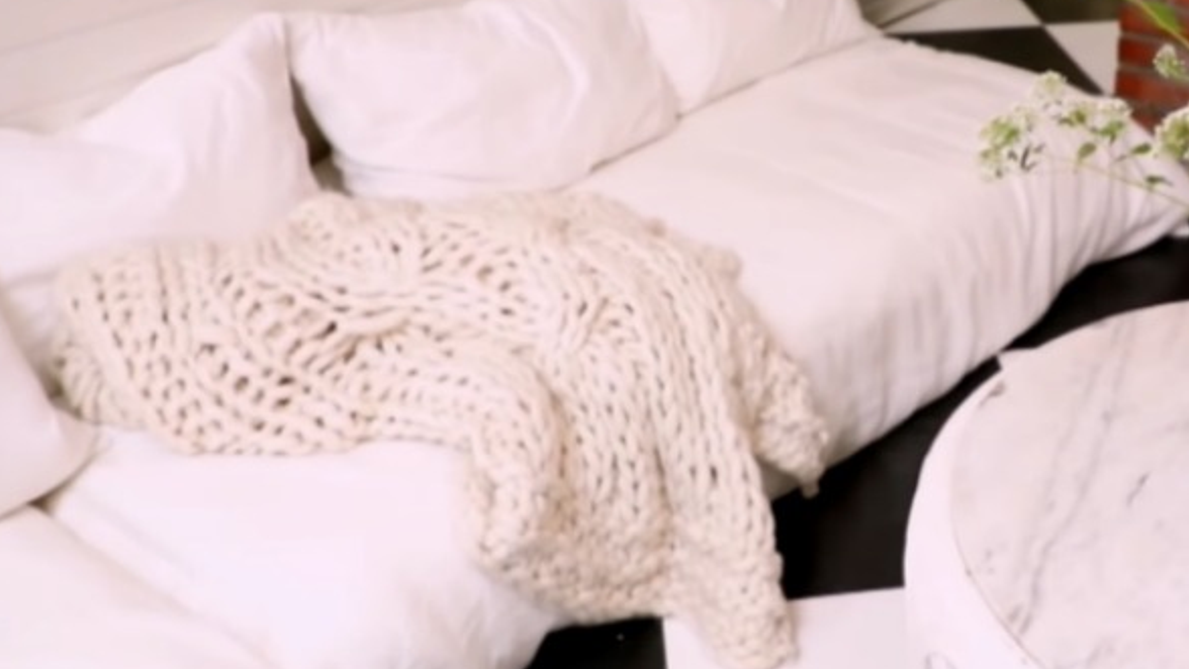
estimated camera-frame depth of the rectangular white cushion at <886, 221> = 3.36m
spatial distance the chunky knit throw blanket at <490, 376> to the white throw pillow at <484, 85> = 0.68m
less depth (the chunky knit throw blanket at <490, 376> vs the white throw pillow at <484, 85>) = The chunky knit throw blanket
